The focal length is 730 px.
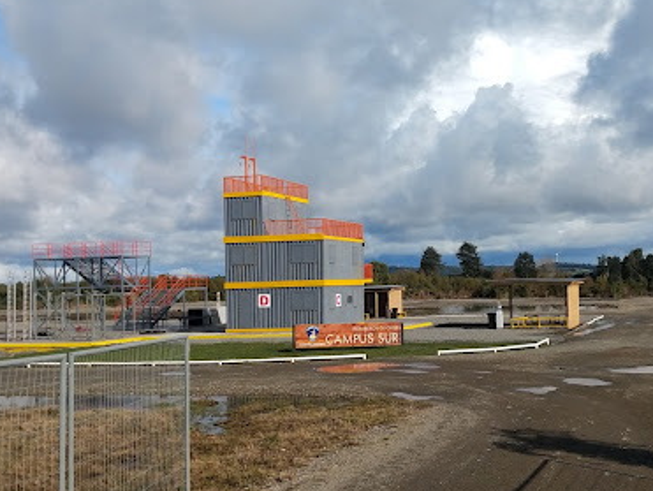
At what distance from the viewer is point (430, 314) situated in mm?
56796

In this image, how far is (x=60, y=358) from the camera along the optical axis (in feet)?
19.9

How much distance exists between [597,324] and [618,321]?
3728mm

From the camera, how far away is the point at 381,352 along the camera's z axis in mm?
29478

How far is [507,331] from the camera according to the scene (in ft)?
124

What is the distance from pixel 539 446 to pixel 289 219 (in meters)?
31.7

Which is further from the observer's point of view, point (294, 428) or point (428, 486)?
point (294, 428)

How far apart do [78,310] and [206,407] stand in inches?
971

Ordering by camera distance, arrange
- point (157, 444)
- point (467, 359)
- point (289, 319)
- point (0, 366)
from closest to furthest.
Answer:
point (0, 366) → point (157, 444) → point (467, 359) → point (289, 319)

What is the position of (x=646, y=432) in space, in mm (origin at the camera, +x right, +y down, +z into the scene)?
(5658, 3317, 12392)

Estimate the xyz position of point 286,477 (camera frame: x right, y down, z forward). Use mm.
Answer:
(-561, 3355, 10725)

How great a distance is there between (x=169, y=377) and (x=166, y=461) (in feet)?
3.12

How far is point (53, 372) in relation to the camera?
656cm

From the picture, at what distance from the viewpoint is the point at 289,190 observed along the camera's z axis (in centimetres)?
4391

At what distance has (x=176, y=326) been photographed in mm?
48971

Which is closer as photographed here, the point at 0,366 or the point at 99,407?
the point at 0,366

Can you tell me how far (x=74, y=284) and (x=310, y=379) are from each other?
2092 cm

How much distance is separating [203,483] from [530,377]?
12.4 meters

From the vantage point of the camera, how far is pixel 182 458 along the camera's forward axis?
999 cm

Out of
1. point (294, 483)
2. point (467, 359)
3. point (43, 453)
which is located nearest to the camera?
point (43, 453)

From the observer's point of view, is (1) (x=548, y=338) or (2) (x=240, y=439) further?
(1) (x=548, y=338)

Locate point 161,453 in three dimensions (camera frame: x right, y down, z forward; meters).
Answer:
(-1.81, 2.31, 8.45)

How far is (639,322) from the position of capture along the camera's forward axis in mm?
44086
